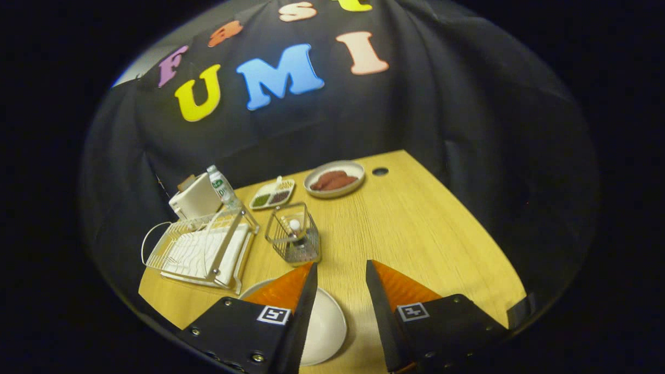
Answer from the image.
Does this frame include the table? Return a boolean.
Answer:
True
